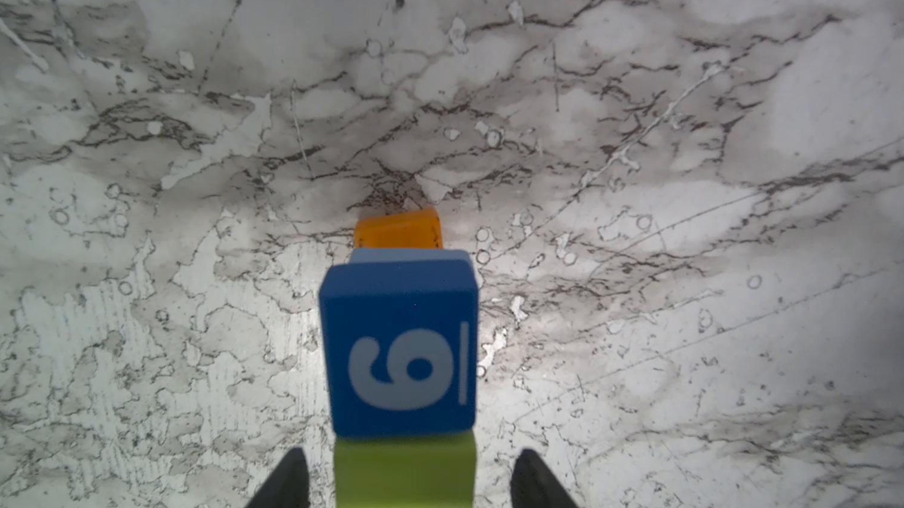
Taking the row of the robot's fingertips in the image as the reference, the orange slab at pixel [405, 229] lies above it.
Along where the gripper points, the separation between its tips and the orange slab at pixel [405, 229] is 0.059 metres.
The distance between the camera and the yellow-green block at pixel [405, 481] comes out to 0.086 metres.
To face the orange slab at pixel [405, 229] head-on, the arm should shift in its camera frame up.
